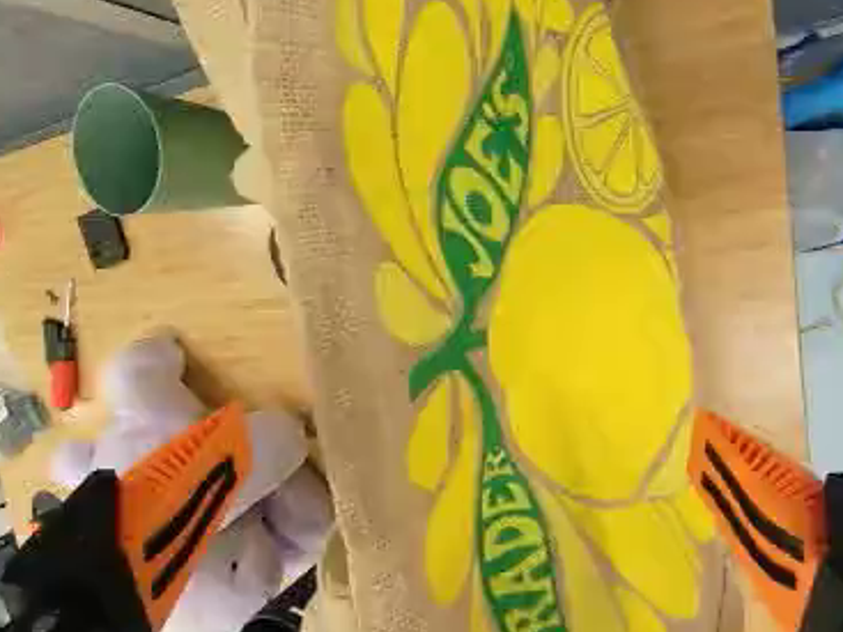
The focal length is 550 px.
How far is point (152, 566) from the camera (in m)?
0.124
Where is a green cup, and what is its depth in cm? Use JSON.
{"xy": [120, 139], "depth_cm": 41.1}
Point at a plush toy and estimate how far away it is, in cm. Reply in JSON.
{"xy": [269, 541], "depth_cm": 50.8}
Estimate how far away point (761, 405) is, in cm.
40.5
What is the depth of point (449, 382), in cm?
21.8
